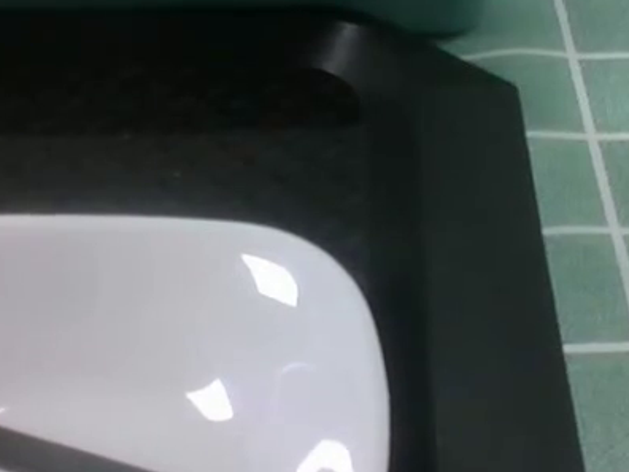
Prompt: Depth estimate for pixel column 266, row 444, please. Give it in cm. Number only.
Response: 28.4

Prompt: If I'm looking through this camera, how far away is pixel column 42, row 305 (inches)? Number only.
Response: 12.1

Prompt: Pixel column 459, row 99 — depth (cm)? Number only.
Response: 35.1

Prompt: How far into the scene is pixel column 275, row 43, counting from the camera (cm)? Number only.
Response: 40.2

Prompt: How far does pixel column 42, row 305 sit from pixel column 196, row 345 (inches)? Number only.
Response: 1.3

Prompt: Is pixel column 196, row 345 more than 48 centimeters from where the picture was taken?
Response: nope

